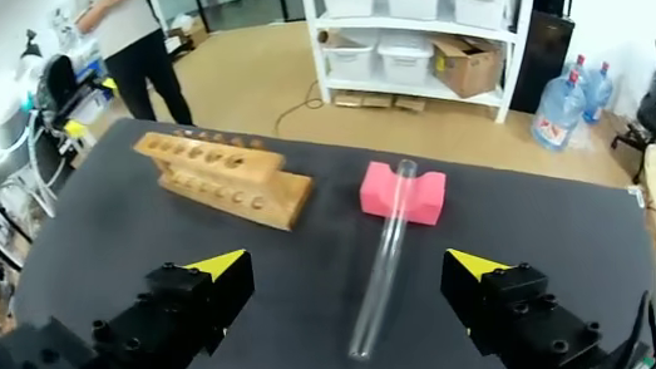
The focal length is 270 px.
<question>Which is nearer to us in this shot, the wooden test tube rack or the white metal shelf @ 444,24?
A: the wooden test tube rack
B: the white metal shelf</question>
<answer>A</answer>
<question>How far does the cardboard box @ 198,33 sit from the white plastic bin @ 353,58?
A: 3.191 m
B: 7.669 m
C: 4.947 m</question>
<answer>A</answer>
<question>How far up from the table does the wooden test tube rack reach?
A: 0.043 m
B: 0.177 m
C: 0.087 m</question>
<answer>C</answer>
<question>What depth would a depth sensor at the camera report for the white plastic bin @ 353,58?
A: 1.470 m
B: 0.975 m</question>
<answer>A</answer>
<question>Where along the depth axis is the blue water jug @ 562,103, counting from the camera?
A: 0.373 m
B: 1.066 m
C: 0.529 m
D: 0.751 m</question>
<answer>B</answer>
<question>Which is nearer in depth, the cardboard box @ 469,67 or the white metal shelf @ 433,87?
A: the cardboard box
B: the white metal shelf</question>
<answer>A</answer>
